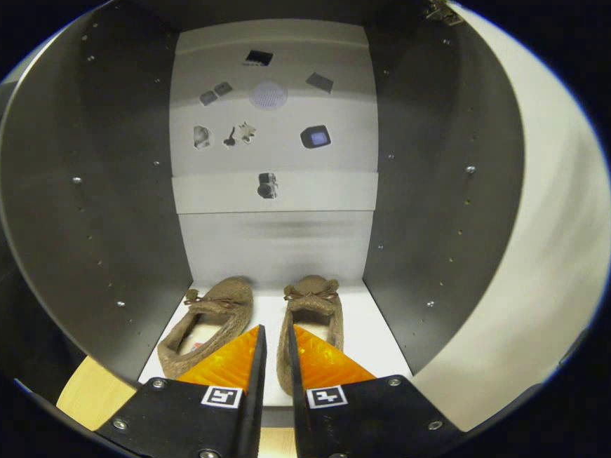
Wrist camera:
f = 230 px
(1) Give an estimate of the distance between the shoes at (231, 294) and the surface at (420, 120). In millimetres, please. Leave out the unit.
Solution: 346
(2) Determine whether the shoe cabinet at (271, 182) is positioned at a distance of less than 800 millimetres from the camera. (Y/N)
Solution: Y.
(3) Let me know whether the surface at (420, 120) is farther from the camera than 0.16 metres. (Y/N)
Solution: Y.
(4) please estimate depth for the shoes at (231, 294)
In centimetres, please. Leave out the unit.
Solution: 29.2
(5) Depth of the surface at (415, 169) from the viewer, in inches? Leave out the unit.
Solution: 9.6
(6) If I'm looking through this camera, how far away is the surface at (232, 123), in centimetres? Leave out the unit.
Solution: 31.2
